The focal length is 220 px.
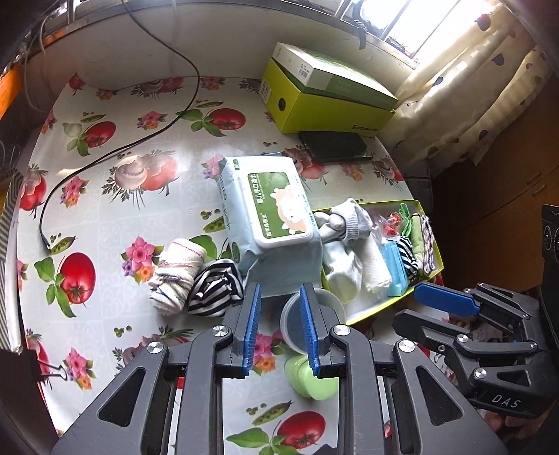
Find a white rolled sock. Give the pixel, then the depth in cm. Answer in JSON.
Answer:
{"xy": [176, 273], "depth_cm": 19.2}

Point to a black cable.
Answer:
(113, 152)

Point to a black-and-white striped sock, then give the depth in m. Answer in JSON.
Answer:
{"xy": [215, 292], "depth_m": 0.213}

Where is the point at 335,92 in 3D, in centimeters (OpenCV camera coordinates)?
(9.9, -24.1, 29.9)

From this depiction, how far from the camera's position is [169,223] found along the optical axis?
0.25 metres

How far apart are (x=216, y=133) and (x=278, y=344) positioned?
33.3cm

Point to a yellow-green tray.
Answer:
(435,245)

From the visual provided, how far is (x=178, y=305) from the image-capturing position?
18.9cm

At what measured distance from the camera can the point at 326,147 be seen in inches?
14.88

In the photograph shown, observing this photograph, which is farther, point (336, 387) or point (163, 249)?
point (163, 249)

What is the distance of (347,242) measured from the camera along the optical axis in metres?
0.27

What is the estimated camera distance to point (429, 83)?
344 millimetres

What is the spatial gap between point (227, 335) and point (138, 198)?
254 mm

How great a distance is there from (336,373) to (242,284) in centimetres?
17.2

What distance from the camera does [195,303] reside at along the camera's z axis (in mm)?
211

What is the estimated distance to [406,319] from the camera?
4.32 inches

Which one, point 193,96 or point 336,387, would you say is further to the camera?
point 193,96

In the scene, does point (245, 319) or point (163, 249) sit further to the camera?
point (163, 249)

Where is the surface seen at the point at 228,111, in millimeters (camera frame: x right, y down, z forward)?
(-94, -236, 355)

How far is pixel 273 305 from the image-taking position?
252mm

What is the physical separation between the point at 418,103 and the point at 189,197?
0.56 meters
